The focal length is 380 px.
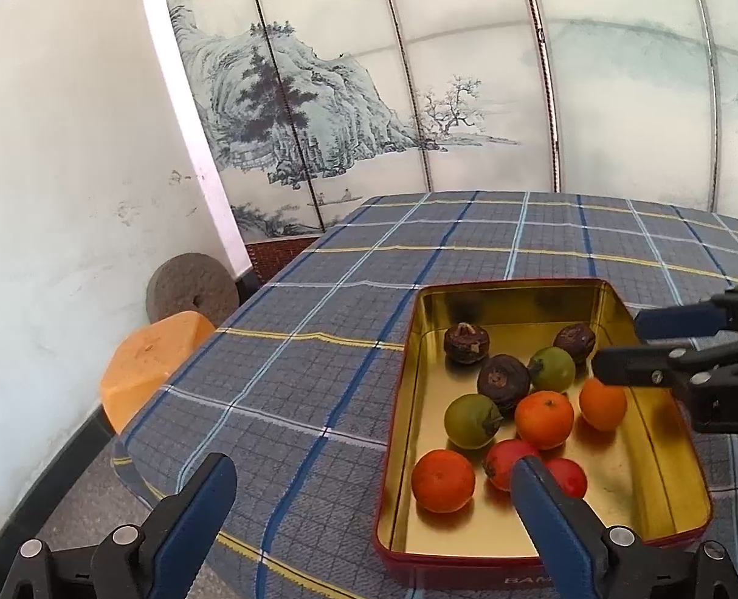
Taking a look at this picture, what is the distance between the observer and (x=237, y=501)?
0.226 meters

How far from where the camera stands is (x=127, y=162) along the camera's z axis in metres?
1.275

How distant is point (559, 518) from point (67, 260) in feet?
5.196

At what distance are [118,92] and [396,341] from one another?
1.666 meters

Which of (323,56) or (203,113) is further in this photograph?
(203,113)

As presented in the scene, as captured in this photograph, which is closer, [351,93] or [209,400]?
[209,400]

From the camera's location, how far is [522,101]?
874 millimetres

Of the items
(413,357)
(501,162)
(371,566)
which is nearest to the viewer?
(371,566)

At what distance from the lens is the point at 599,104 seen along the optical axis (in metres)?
0.747

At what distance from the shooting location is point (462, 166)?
1140mm

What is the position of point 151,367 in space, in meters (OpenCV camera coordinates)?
(-0.486, 0.137, 0.725)

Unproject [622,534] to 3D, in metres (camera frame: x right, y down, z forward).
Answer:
(0.058, 0.050, 0.057)

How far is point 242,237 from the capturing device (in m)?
1.796

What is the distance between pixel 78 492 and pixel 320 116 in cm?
173.1

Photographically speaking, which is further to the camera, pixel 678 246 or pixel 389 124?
pixel 389 124

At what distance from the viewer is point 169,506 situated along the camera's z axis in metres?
0.071

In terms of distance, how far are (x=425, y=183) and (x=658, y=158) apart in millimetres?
793

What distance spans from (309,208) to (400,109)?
579mm

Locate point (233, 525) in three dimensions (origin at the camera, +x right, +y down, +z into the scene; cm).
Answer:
(-9.6, 15.4, 21.3)

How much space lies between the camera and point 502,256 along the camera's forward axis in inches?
17.93

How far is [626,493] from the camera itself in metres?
0.165

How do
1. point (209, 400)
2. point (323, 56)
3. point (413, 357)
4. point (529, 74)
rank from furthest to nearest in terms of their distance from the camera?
point (323, 56)
point (529, 74)
point (209, 400)
point (413, 357)

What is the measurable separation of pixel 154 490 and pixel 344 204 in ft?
4.369
